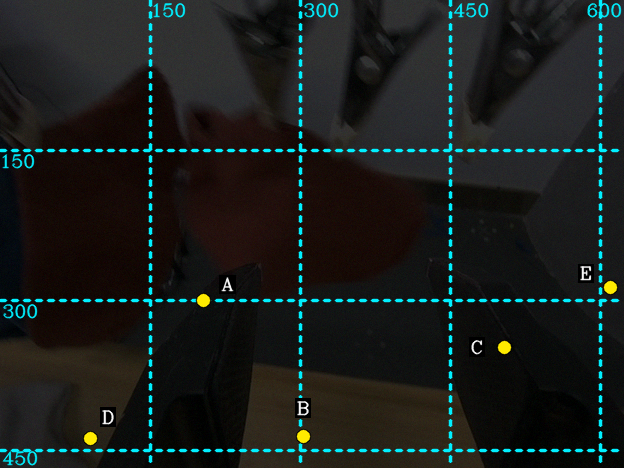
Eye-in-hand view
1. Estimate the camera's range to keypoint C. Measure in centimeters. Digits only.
6.4
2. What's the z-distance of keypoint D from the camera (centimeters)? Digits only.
29.9
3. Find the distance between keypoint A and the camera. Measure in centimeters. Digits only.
7.5
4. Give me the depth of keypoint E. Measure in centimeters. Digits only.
91.7
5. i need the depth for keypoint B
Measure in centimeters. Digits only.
29.9
